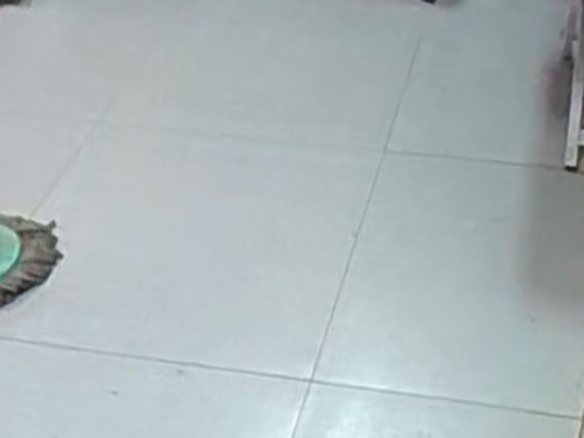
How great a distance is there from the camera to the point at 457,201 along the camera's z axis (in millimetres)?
1908

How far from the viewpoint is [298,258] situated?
202.6 centimetres

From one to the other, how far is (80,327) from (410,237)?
632 millimetres

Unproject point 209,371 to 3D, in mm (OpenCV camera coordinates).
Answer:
(-127, 237, 1536)

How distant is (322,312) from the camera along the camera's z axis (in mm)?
1980

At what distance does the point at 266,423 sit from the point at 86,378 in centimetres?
29.1

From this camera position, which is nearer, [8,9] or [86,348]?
[86,348]

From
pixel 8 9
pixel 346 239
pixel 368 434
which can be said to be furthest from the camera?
pixel 8 9

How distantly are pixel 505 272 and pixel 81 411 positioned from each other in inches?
29.42

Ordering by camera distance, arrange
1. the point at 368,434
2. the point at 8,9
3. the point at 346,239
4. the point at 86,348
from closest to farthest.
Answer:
1. the point at 368,434
2. the point at 86,348
3. the point at 346,239
4. the point at 8,9

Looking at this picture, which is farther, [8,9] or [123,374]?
[8,9]

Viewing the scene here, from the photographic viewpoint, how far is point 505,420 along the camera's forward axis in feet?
4.684

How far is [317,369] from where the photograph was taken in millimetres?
1526

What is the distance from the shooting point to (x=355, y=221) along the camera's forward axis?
195.0cm

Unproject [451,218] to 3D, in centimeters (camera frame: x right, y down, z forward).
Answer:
(30.6, -0.2, 187.8)

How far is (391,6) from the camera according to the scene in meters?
2.494

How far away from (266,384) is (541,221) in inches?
23.60

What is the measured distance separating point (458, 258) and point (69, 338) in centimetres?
68.8

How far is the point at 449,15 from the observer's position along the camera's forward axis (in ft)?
8.324

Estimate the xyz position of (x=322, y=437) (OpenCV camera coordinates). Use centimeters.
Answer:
(4.4, 31.9, 142.7)

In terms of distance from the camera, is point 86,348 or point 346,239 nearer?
point 86,348

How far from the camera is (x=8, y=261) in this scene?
1.666m

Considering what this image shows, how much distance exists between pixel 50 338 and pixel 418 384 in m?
0.583
